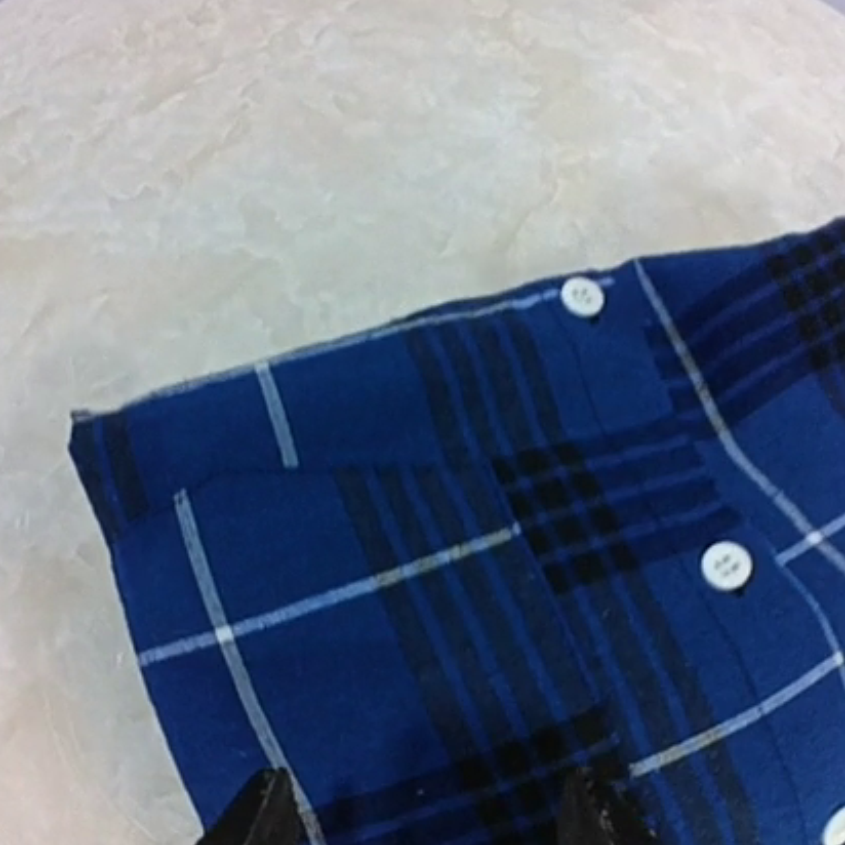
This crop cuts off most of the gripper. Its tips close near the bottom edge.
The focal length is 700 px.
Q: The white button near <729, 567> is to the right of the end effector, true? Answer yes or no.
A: Yes
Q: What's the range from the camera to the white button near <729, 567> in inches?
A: Estimated at 6 inches.
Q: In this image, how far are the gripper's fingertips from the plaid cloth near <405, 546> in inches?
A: I'd put it at 3 inches.
